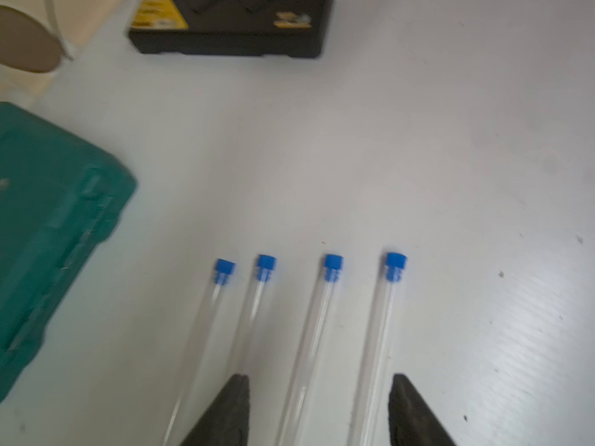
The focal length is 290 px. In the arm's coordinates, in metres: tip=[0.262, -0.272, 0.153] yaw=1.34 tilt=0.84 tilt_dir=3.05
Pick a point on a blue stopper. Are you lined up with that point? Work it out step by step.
Blue stopper: at (395, 263)
Going straight down, the gripper lands at: (345, 362)
Gap right in the image ≈ 0.043 m
Gap up in the image ≈ 0.071 m
Image right, in the arm's axes = (cos(yaw), sin(yaw)) = (cos(1.34), sin(1.34)) = (0.229, 0.973)
Image up, in the arm's axes = (-sin(yaw), cos(yaw)) = (-0.973, 0.229)
Move = gap right × image right + gap up × image up = 0.043 × (0.229, 0.973) + 0.071 × (-0.973, 0.229) = (-0.059, 0.058) m
New position = tip + move = (0.262, -0.272) + (-0.059, 0.058) = (0.203, -0.214) m
Length of the move = √((-0.059)² + 0.058²) = 0.083 m
Lined up (within 0.02 m)? 0.083 ≥ 0.02, so no
